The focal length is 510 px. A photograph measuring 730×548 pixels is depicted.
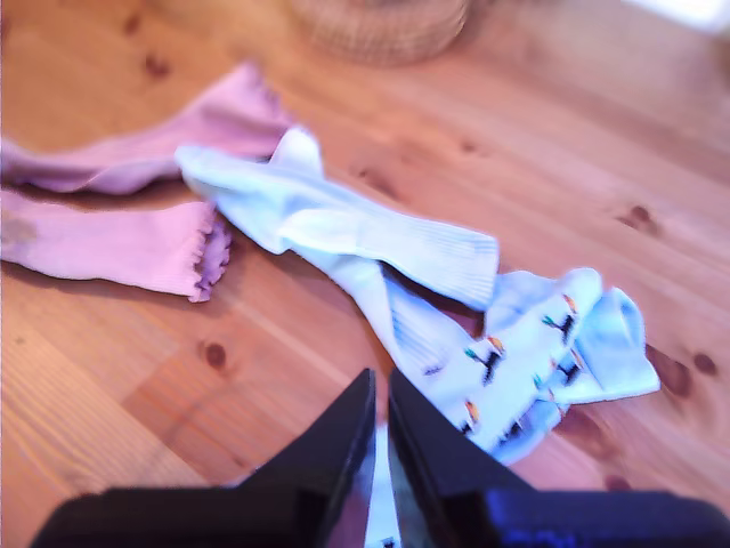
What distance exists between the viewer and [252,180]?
346 mm

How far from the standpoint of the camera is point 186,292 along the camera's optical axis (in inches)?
12.91

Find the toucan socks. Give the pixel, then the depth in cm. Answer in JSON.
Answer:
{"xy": [536, 360], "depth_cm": 28.2}

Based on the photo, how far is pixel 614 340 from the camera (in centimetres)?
31.6

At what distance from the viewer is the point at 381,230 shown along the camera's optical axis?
0.337 metres

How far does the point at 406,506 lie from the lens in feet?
0.327

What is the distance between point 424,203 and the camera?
1.312 feet

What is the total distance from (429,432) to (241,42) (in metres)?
0.500

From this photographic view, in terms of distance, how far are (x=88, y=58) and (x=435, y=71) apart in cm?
32.2

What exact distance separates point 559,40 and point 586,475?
43.8 centimetres

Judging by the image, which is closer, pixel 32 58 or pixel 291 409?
pixel 291 409

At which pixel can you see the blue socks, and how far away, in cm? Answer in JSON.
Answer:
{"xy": [342, 228], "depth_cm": 32.2}

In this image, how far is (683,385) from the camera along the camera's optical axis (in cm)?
32.4

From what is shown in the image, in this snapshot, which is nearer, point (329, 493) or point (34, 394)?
point (329, 493)

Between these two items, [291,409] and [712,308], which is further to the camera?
[712,308]

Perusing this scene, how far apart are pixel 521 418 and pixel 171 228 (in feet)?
0.813

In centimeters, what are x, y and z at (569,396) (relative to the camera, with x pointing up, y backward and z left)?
(-6.8, -29.5, -11.2)

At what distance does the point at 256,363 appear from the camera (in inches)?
12.48

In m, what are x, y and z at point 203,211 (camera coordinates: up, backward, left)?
(0.044, -0.352, 0.115)
